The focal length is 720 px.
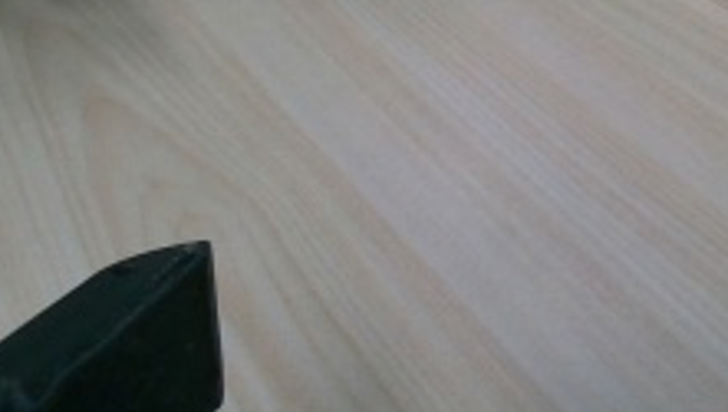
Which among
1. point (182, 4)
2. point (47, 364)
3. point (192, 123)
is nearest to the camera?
point (47, 364)

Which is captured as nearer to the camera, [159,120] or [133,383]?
[133,383]

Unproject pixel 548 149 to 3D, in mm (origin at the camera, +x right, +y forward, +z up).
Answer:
(44, 166, 13)

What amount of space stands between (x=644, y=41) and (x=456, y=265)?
0.273 ft

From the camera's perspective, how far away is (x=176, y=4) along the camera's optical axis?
22.1 cm

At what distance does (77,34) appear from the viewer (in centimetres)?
22.0

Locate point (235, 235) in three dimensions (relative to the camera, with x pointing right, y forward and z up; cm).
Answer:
(-2.8, 16.8, -0.7)

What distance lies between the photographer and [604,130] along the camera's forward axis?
0.547ft

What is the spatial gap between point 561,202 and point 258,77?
8.9cm

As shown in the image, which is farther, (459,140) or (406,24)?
(406,24)

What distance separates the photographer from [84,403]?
6.6 centimetres

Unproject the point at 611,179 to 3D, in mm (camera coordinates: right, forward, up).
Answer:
(57, 158, 6)

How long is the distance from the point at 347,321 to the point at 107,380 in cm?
8.3

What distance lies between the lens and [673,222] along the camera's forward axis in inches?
5.85

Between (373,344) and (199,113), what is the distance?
8.2 cm

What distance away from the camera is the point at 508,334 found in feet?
0.464

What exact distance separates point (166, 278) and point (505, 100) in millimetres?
117

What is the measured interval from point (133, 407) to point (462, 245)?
0.307 ft

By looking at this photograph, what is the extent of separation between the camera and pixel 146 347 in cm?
7.6

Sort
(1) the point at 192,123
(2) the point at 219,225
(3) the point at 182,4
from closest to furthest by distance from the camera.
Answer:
(2) the point at 219,225 → (1) the point at 192,123 → (3) the point at 182,4

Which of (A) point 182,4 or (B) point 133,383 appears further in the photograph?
(A) point 182,4

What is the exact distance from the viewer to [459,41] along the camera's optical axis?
0.193 meters

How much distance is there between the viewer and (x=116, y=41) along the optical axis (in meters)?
0.216
